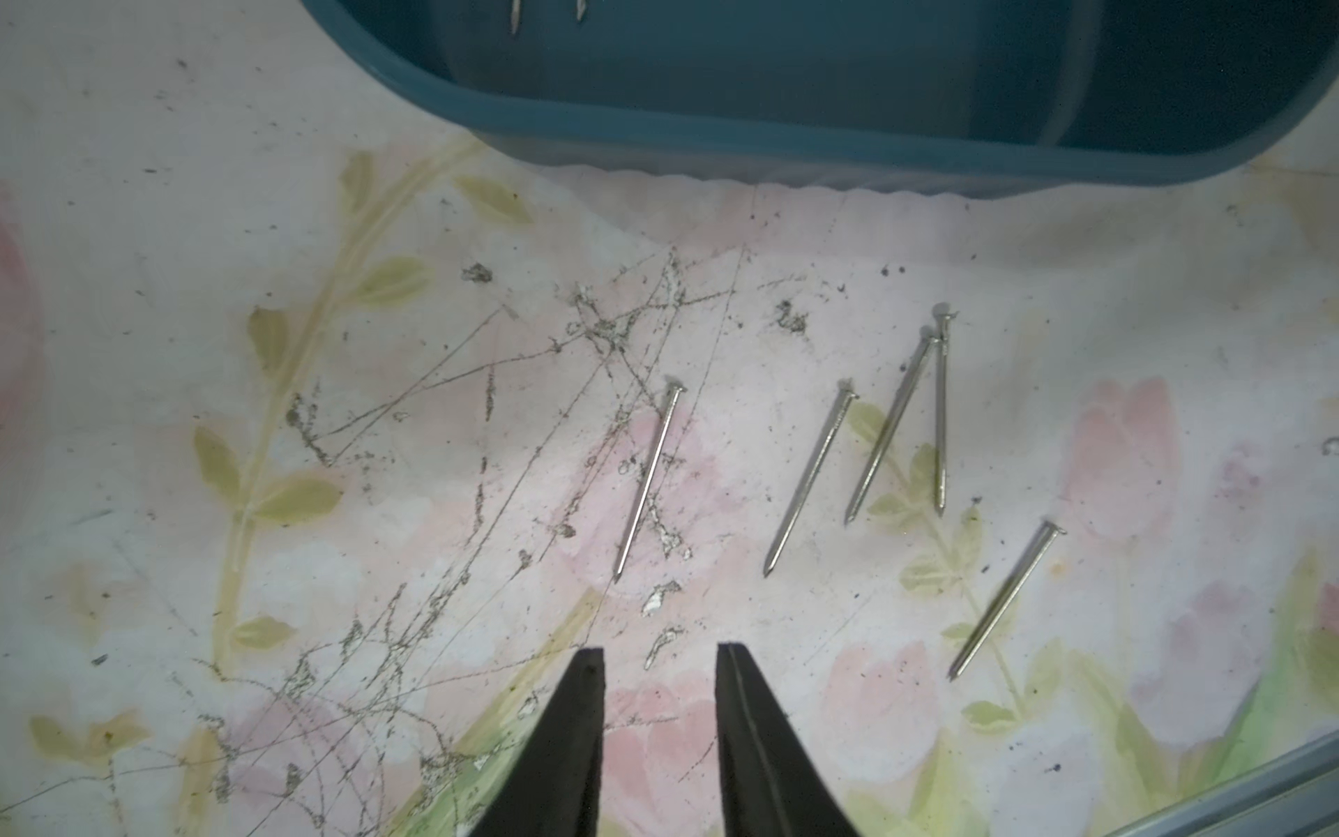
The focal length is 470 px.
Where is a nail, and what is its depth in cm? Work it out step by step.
Location: (1048, 530)
Opposite edges: (949, 668), (1056, 524)
Span in the image = √((1056 - 949)² + (668 - 524)²) = 179 px
Physical span ≈ 7.1 cm
Distance = focal length · physical span / span in the image = 470 · 7.1 / 179 = 18.6 cm
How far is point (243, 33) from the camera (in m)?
0.145
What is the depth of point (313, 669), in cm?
17.5
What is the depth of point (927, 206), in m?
0.171
